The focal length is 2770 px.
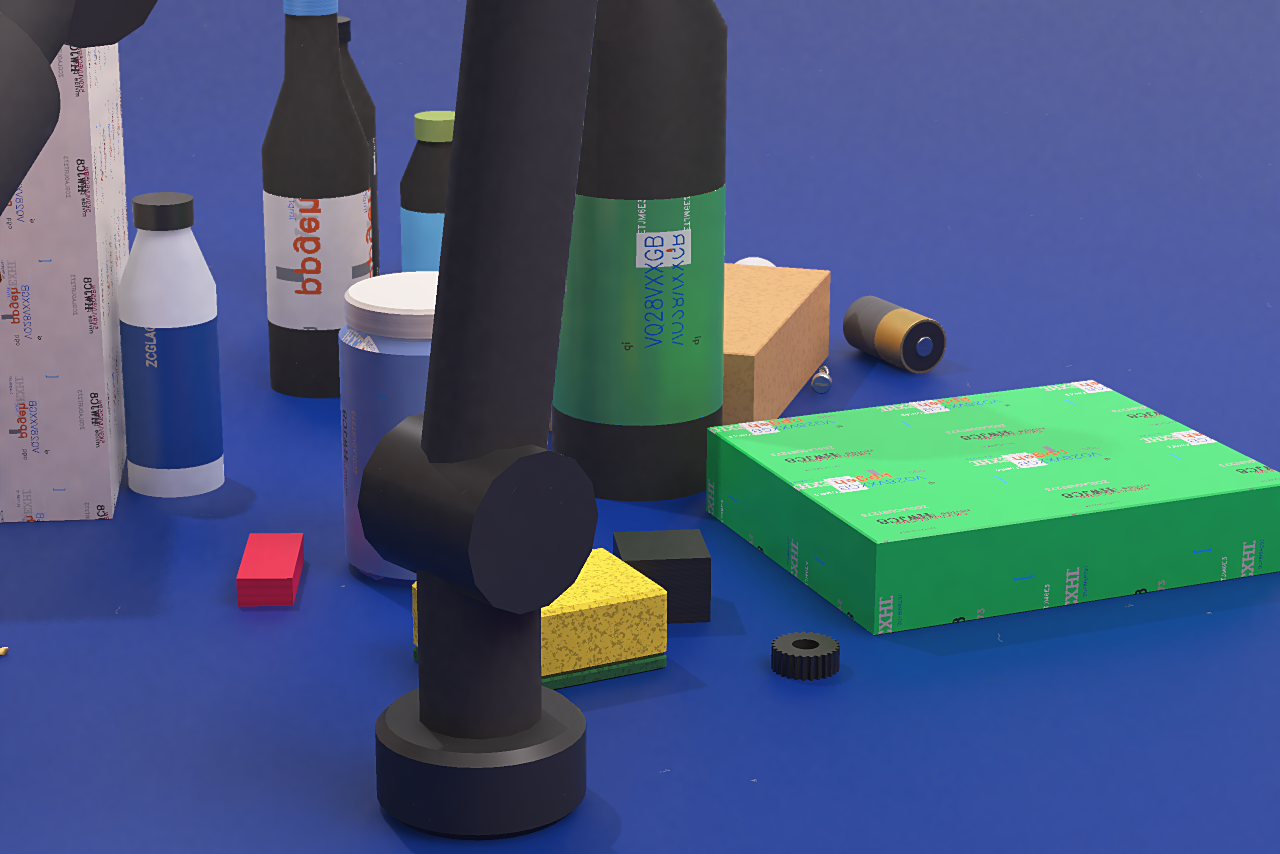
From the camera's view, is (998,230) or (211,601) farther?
(998,230)

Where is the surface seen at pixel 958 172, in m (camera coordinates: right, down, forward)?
(0.247, -0.197, 2.149)

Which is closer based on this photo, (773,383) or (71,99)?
(71,99)

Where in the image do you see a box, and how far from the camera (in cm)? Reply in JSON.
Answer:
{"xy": [992, 504], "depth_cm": 125.5}

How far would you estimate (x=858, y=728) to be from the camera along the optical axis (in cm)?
112.4

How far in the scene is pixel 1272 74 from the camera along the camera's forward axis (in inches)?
101.03

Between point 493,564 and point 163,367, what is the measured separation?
43.6 centimetres

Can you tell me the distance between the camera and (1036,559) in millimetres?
1242

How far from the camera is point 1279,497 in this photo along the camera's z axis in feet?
4.219

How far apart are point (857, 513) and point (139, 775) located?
1.145 feet

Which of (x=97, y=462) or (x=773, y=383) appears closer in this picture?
(x=97, y=462)

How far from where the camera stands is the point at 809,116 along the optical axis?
7.759 feet

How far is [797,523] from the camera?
128.0cm

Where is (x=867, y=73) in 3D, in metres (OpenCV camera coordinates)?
(0.211, -0.327, 2.565)

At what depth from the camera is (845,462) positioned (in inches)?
51.69

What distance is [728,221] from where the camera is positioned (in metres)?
1.987

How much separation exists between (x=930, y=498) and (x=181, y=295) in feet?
1.271

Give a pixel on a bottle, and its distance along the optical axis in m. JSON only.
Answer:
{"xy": [313, 205], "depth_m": 1.531}

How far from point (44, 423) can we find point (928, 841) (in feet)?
1.750
